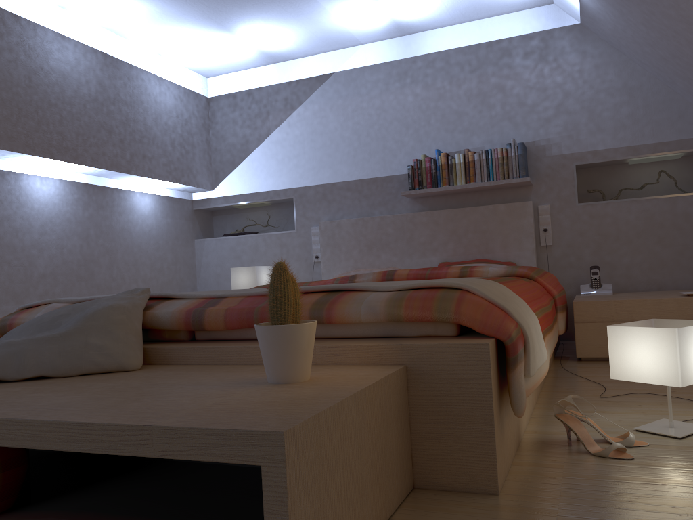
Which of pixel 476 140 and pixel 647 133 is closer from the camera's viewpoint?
pixel 647 133

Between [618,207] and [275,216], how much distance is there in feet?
9.30

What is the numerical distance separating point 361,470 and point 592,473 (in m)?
0.70

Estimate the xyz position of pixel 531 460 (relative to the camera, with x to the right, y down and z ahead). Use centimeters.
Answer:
(51, 55, 166)

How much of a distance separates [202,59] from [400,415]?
4.23 m

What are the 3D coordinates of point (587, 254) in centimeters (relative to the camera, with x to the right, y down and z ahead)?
(167, -4, 415)

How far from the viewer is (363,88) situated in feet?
15.7

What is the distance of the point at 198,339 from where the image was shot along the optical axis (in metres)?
1.90

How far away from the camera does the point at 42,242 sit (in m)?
3.89

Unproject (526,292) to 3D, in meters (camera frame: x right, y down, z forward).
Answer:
(0.72, 0.13, 2.39)

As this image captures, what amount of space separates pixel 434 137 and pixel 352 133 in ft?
2.22

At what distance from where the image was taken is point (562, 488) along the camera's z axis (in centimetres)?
143

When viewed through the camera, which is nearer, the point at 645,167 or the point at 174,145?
the point at 645,167

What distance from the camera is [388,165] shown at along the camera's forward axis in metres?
4.70

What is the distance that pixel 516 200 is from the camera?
4.34 m

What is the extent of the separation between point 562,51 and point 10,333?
389 centimetres

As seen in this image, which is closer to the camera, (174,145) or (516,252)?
(516,252)

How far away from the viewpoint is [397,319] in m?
1.61

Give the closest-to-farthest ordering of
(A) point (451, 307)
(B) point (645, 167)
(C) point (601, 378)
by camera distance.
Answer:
(A) point (451, 307) < (C) point (601, 378) < (B) point (645, 167)

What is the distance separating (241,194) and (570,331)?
2.88 m

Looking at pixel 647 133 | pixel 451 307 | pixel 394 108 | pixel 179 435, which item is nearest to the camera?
pixel 179 435

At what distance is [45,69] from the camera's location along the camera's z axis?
3731mm

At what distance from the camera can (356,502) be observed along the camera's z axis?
3.76 ft
